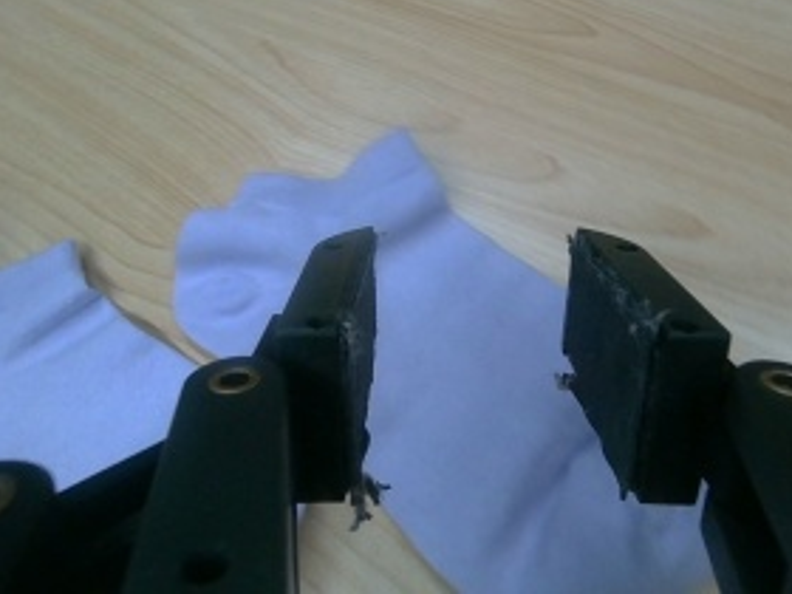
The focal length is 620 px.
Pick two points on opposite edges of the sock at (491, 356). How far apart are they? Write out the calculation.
Physical span ≈ 7.9 cm
Opposite edges: (374, 474), (558, 290)
Span in the image = √((558 - 374)² + (474 - 290)²) = 260 px
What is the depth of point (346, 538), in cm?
17.0
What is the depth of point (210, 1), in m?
0.281
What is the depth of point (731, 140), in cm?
20.7
